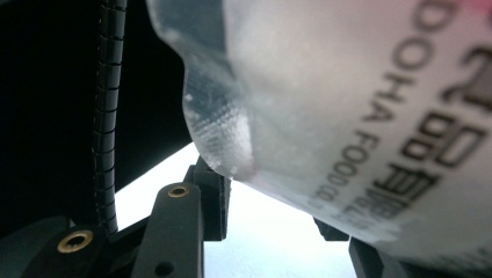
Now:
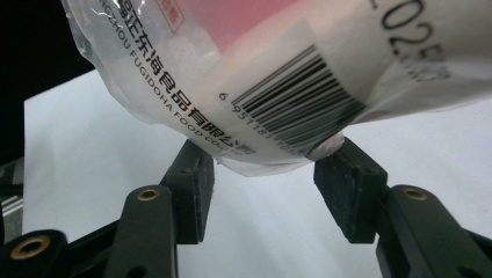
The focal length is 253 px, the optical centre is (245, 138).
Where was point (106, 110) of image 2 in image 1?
hidden
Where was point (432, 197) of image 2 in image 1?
on the gripper
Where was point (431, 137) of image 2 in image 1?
out of view
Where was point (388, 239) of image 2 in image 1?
on the gripper
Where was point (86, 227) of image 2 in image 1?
out of view
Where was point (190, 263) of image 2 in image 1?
out of view
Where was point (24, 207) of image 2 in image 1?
out of view
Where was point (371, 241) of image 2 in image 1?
on the gripper
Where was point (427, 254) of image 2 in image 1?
on the gripper
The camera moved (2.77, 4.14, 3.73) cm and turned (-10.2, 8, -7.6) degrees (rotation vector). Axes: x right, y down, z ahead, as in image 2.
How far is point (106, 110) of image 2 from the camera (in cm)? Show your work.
Match in image 1: hidden, so can't triangulate
Depth by eye ≈ 29.9 cm
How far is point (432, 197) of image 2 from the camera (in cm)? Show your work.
Match in image 1: it moves with the camera, so can't triangulate
Depth by eye ≈ 6.6 cm
